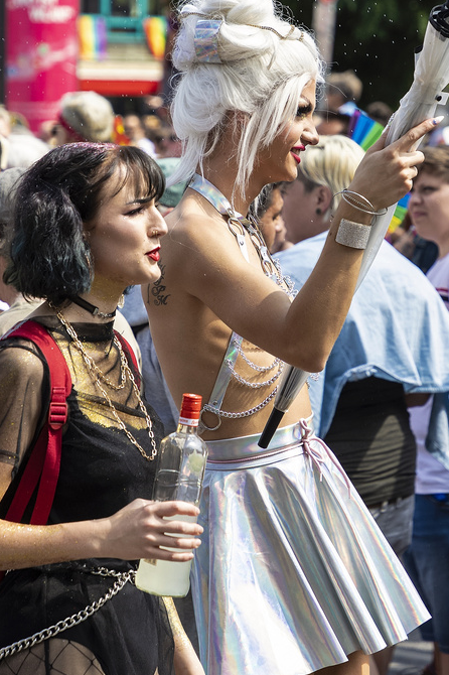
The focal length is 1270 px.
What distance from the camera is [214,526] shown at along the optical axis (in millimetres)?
2596

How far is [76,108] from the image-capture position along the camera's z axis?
6514mm

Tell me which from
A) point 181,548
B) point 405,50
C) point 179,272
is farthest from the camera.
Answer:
point 405,50

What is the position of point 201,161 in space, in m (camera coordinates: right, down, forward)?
(-0.05, -0.37, 2.67)

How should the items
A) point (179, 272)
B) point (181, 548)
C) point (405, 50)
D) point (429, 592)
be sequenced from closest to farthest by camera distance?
1. point (181, 548)
2. point (179, 272)
3. point (429, 592)
4. point (405, 50)

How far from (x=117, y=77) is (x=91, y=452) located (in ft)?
108

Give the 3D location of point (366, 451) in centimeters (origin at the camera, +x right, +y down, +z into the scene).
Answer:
(43, 34, 384)

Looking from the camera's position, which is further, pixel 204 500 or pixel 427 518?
pixel 427 518

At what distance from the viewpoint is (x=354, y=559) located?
2635 mm

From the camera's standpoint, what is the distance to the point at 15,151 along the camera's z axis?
5.50m

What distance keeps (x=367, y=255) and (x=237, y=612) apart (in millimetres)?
778

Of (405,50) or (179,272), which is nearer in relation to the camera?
(179,272)

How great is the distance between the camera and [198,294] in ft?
8.15

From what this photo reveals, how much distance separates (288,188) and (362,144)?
98 cm

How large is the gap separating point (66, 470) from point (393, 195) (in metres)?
0.74

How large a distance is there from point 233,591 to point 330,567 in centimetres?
20

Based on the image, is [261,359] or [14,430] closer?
[14,430]

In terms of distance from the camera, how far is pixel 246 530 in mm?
2590

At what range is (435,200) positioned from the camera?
4426 millimetres

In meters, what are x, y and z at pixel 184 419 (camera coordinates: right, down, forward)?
(-0.07, 0.13, 2.10)

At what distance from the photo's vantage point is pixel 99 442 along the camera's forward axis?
2223 mm

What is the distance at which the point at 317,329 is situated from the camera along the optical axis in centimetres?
228

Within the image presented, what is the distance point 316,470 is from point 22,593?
0.72 metres
